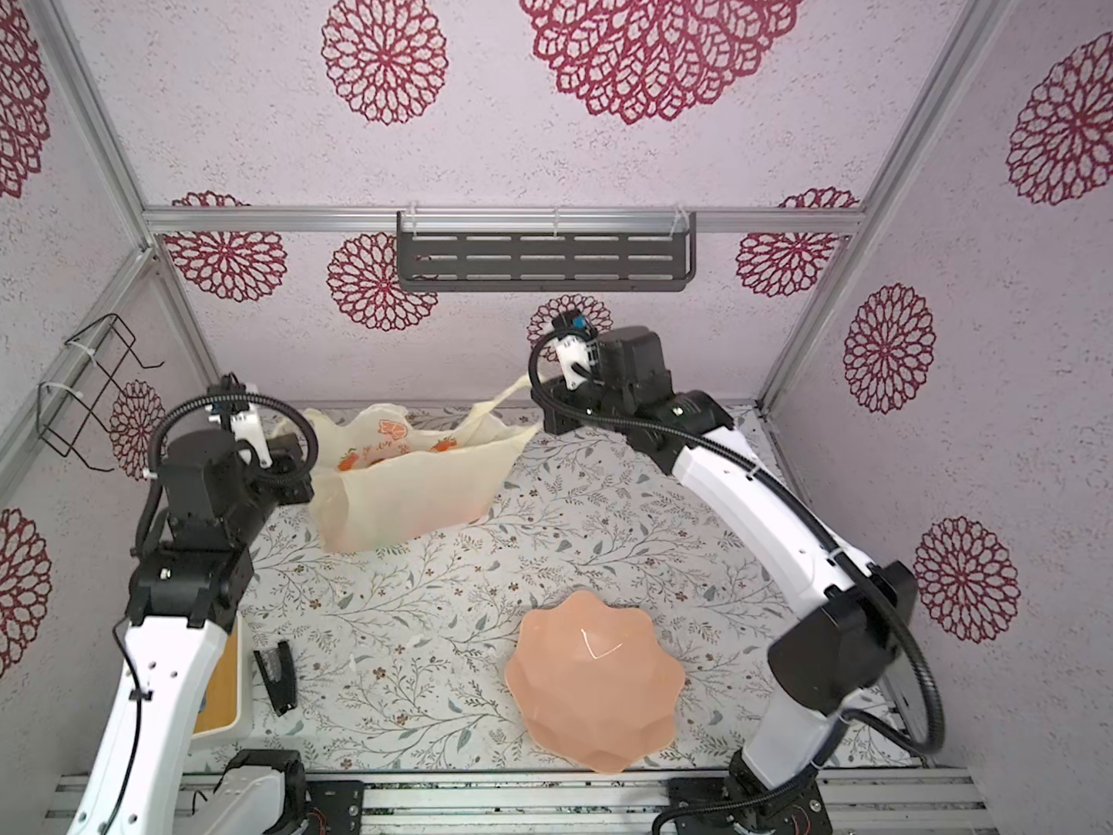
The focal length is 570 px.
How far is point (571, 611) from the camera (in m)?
0.89
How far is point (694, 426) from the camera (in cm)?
56.6
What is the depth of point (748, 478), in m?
0.53
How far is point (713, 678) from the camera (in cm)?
87.5
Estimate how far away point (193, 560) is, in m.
0.48
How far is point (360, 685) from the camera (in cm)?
86.6
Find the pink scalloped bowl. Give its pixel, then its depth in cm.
(581, 661), 89.1 cm
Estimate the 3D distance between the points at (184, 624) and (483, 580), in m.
0.58
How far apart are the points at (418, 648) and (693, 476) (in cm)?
53.9
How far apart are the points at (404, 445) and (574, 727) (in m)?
0.50
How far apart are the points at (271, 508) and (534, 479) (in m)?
0.61
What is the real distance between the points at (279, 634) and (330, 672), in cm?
10.8
